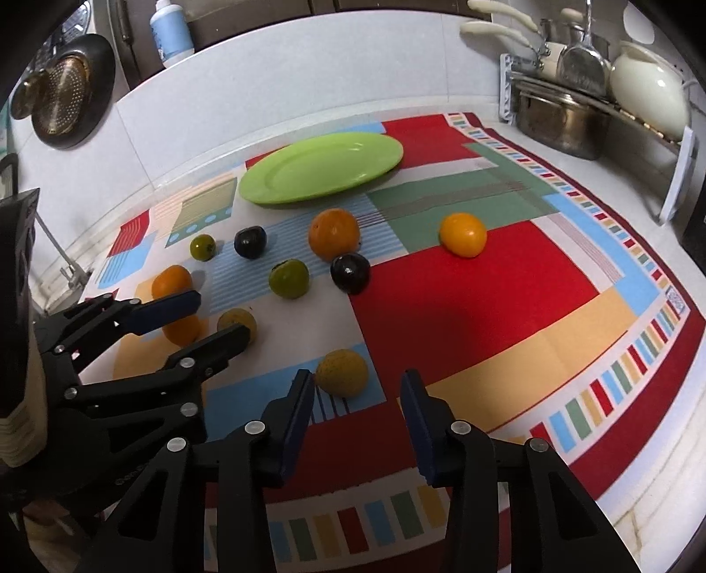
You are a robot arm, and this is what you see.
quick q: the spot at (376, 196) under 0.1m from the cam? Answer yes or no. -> No.
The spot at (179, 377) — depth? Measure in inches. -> 3.7in.
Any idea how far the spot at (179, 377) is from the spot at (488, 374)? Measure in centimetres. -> 15.3cm.
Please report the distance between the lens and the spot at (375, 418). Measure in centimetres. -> 13.3cm.
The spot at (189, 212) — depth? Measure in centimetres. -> 33.8cm.
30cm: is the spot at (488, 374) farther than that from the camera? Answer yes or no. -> No.
